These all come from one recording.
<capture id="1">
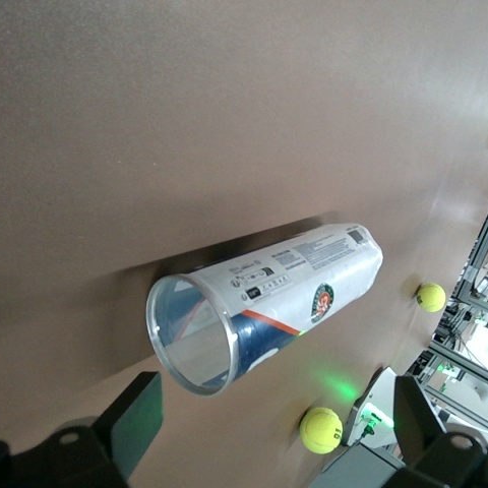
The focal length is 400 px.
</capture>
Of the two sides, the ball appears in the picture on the right.
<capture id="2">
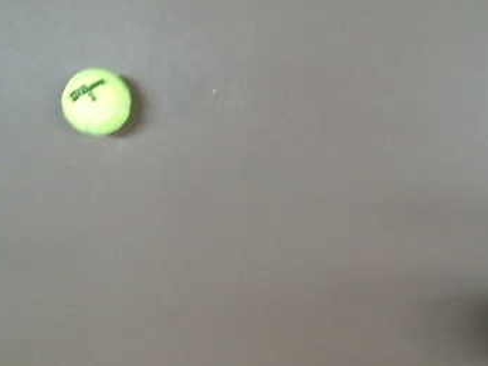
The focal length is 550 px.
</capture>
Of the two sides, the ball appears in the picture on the left.
